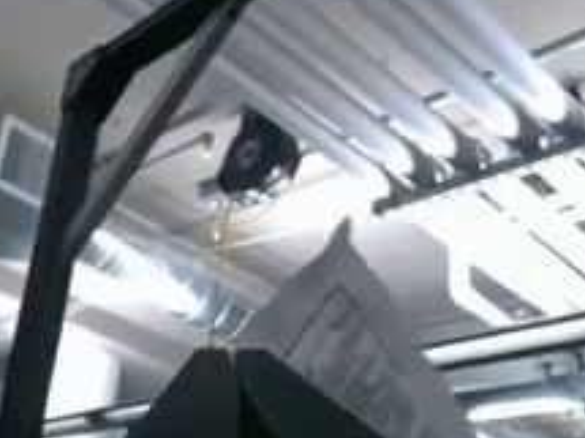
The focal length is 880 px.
1. Need the closer of the point at (44,12) and the point at (134,284) to the camera.
the point at (44,12)
2. What's nearer the camera in this picture, the point at (518,140) or the point at (564,278)?
the point at (518,140)
3. What's the distance to the point at (213,278) from the camera position?
around 374 cm
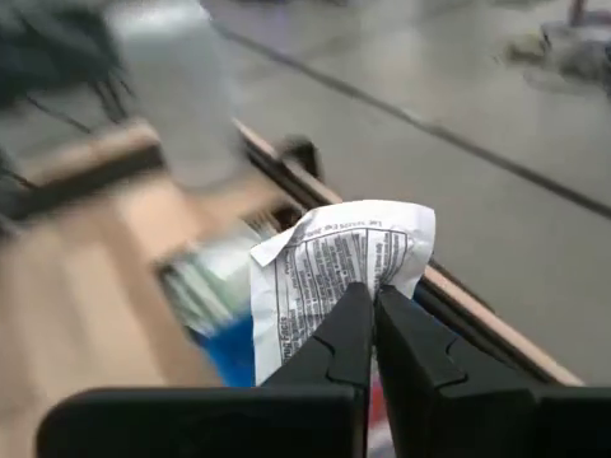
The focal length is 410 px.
4. Need the closer of the point at (542,313) and the point at (111,227) to the camera.
the point at (111,227)
5. What's nearer the camera in this picture, the point at (154,429) or the point at (489,370)?
the point at (154,429)
6. What's the distance to the point at (376,138) from the camera position?
around 230 cm
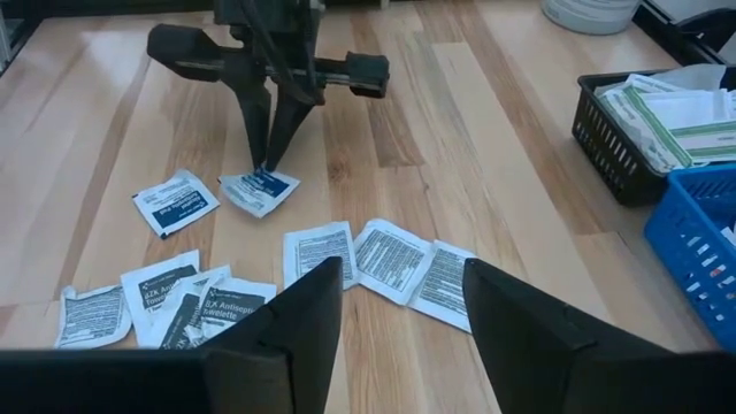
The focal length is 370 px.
7. Need the closer of the point at (485,112) and the point at (708,332) to the camera.
the point at (708,332)
8. What's nearer the camera in this picture, the point at (398,259) or the point at (503,116)?
the point at (398,259)
9. What's the distance to the point at (373,90) from the camera position?
around 30 cm
